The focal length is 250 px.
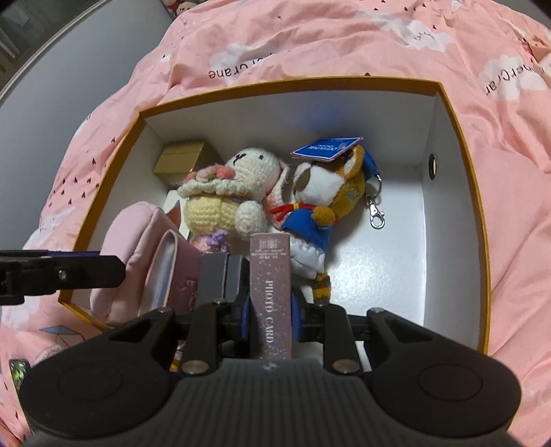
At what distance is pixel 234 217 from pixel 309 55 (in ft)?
1.092

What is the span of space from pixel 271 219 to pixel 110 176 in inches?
6.51

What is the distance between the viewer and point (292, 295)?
126mm

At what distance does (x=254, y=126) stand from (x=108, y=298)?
0.643 ft

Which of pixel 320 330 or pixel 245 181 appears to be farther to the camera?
pixel 245 181

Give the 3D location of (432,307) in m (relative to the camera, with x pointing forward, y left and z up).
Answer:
(0.175, -0.131, -0.062)

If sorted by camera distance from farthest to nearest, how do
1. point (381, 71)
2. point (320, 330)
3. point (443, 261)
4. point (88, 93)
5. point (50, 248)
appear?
point (88, 93) → point (381, 71) → point (50, 248) → point (443, 261) → point (320, 330)

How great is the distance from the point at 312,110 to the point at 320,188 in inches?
2.78

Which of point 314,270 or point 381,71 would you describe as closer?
point 314,270

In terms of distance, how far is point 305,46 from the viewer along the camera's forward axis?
1.215 feet

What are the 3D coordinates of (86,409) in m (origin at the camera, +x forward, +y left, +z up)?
(0.033, 0.038, -0.036)

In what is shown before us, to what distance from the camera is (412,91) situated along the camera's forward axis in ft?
0.516

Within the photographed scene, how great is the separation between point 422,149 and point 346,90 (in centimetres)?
10.1

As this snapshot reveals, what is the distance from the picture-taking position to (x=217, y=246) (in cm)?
21.5

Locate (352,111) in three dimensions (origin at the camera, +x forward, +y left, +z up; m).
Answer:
(0.195, -0.069, 0.102)

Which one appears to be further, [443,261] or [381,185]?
[381,185]

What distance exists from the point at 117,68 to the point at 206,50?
1364 millimetres

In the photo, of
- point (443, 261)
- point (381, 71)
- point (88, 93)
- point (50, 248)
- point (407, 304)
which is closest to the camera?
point (443, 261)

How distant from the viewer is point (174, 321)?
0.086 meters

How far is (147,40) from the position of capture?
134.3 centimetres

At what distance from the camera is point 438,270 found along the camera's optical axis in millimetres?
174

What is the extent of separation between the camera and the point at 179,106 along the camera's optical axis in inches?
8.89

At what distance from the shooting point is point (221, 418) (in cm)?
3.9
